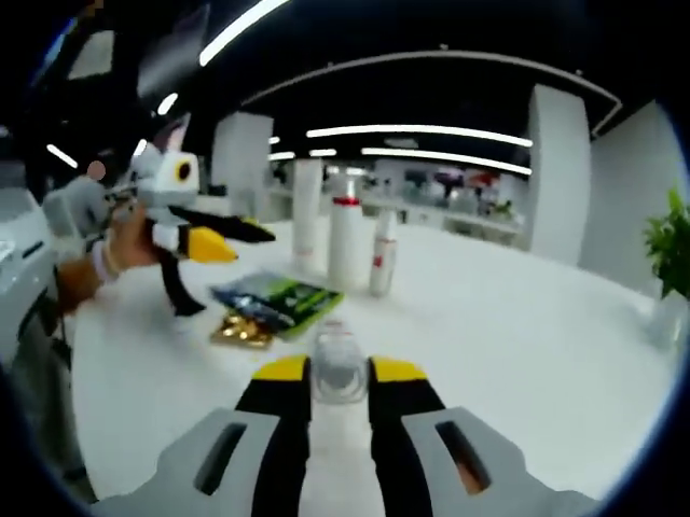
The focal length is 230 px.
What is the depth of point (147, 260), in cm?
20.4
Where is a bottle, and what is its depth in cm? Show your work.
Location: (346, 210)
Edge pixels: (330, 231), (359, 233)
Size in the image = sqrt((359 - 330)**2 + (233 - 231)**2) = 29 px
Actual size ~ 4.4 cm
Depth = focal length * actual size / size in the image = 230 * 4.4 / 29 = 34.9 cm
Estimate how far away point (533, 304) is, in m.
0.30
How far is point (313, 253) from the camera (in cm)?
40.5
